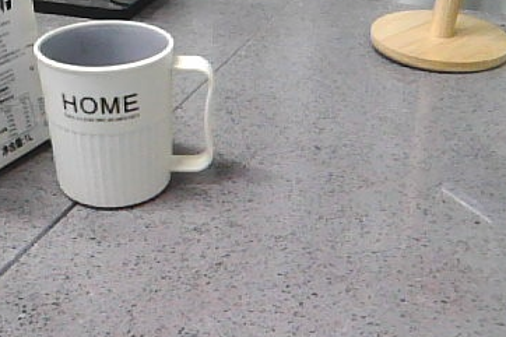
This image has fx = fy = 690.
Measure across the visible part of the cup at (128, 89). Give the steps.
Actual size ≈ 11.7 cm
Opposite edges: (116, 21), (148, 200)
Apparent size = √((148 - 116)² + (200 - 21)²) = 182 px
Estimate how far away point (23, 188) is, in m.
0.464
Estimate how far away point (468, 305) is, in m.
0.357
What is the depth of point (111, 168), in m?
0.420
